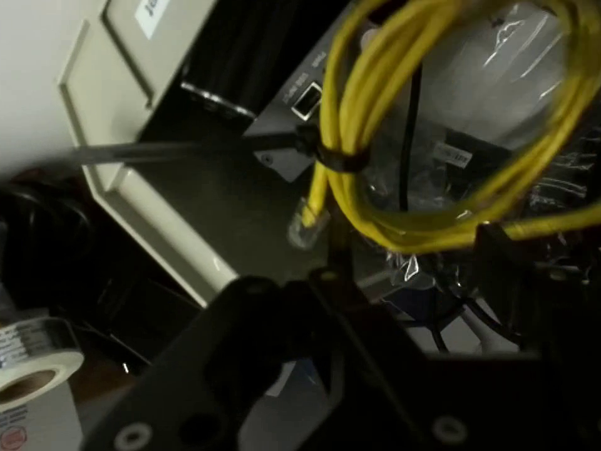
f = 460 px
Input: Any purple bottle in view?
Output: No
Input: Which one is closer up, the spot at pixel x=236, y=200 or the coil seen at x=354, y=124?
Output: The coil seen at x=354, y=124
